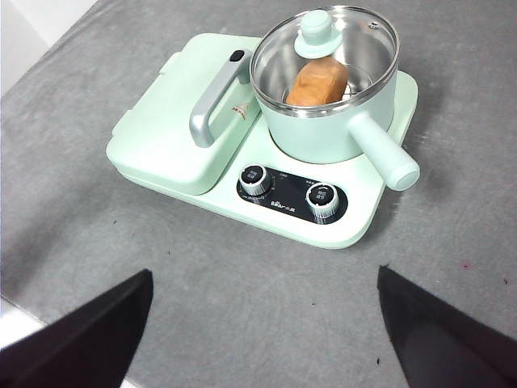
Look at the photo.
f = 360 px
Prompt: What's the grasp width for the single potato located at x=317, y=82? A rough figure will do. Don't use digits.
Response: Five centimetres

Prompt: how far is it the steamer located at x=322, y=129 to the lid located at x=322, y=41
A rough figure will do. Don't use digits.
Response: Eight centimetres

